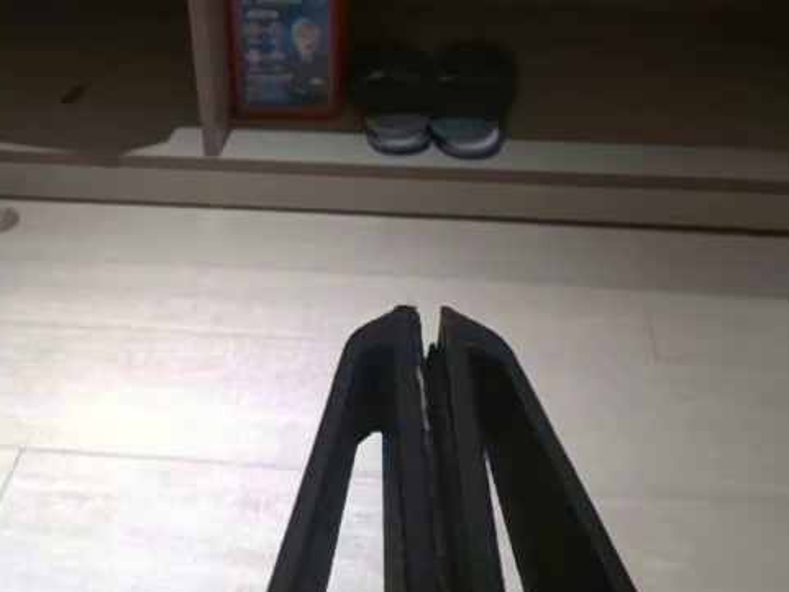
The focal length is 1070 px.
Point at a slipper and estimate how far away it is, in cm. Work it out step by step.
Location: (389, 86)
Endpoints: (350, 96), (433, 96)
Span in the image = 433 − 350 = 83 px
Physical span ≈ 10.8 cm
Distance = focal length × physical span ÷ span in the image = 1070 × 10.8 ÷ 83 = 139.2 cm
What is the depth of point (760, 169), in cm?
129.1
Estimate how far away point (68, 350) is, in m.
1.169
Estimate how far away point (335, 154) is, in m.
1.328
